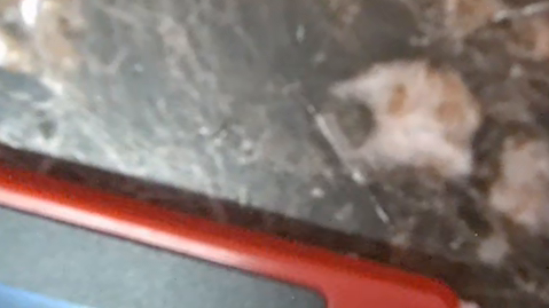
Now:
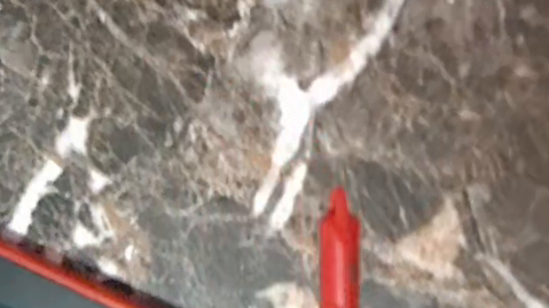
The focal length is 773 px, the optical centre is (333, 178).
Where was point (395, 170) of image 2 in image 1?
out of view
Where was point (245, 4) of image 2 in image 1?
out of view
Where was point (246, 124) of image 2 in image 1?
out of view
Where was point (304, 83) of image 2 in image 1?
out of view
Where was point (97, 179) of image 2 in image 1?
out of view
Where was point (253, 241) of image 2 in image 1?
out of view
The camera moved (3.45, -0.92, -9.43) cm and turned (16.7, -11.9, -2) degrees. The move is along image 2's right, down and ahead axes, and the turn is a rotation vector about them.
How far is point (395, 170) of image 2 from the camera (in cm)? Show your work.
Same point in image 1: out of view, so can't triangulate
Depth by eye ≈ 16.2 cm
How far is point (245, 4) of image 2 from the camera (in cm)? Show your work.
Same point in image 1: out of view, so can't triangulate
Depth by eye ≈ 17.2 cm
